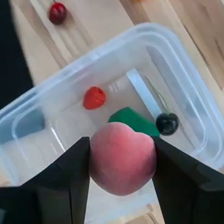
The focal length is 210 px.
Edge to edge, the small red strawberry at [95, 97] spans 1 inch.
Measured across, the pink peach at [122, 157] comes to 1 inch.
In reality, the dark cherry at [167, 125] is 1 inch wide.
